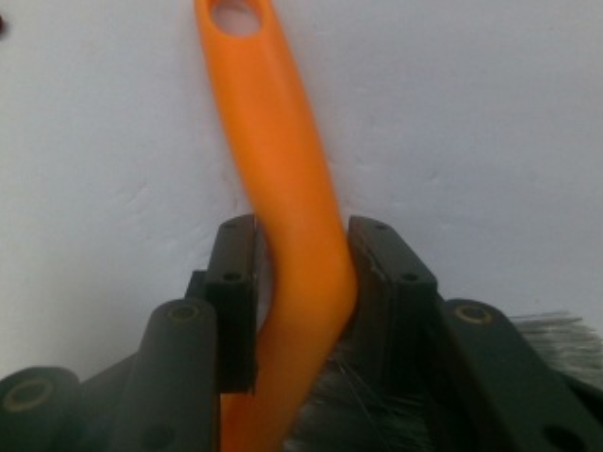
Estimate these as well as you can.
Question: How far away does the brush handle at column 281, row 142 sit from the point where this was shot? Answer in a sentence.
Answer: The brush handle at column 281, row 142 is at a depth of 8.9 cm.

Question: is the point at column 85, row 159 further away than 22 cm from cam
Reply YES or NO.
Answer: NO

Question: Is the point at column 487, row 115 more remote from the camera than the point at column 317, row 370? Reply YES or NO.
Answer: YES

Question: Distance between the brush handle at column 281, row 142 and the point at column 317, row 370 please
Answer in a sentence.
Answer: Measured in 3D, the distance from the brush handle at column 281, row 142 to the point at column 317, row 370 is 4.9 cm.

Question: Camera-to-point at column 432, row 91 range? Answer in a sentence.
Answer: The point at column 432, row 91 sits 12.3 cm from the camera.

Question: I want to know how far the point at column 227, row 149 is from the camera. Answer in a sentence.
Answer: Relative to the camera, the point at column 227, row 149 sits at a depth of 11.7 cm.

